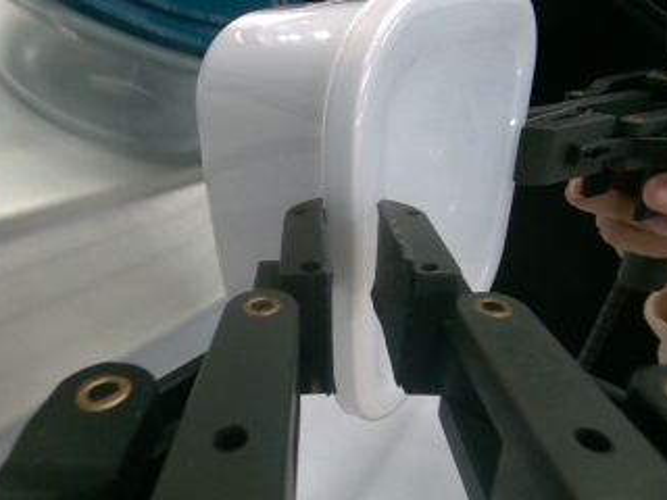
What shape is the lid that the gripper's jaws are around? It is a rectangle with rounded corners.
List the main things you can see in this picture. Lidded box, round clear object, two grippers, fingers
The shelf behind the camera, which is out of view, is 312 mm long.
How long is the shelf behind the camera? 312 mm
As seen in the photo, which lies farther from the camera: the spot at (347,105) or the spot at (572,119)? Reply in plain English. It would be the spot at (572,119).
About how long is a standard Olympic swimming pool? A standard Olympic swimming pool is 50 metres long.
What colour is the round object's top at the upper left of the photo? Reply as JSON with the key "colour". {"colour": "blue"}
